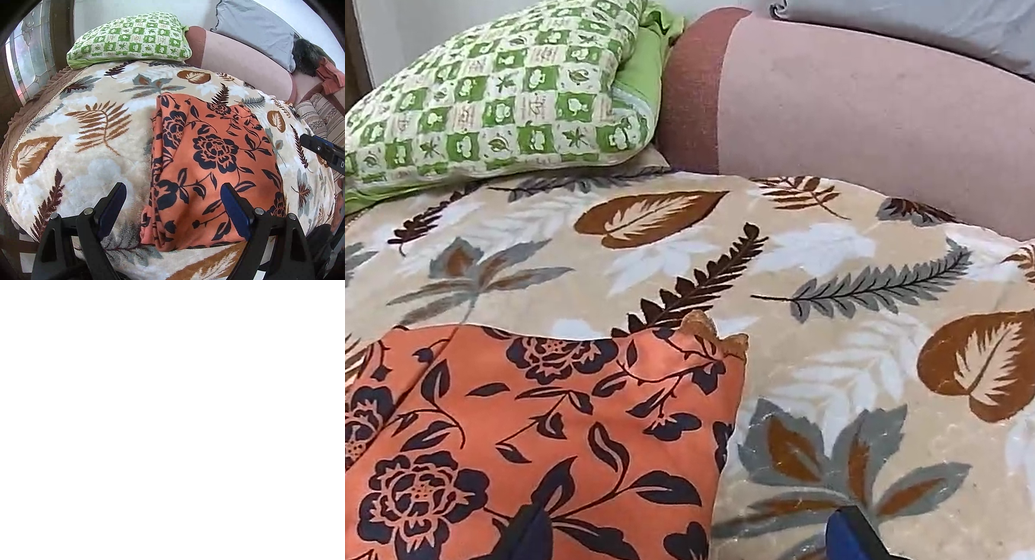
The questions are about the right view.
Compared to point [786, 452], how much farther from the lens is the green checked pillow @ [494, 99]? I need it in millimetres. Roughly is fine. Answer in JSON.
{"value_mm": 245}
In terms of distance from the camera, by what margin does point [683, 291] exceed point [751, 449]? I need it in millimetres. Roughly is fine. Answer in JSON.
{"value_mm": 127}
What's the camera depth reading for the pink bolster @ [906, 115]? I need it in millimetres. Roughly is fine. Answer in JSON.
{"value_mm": 545}
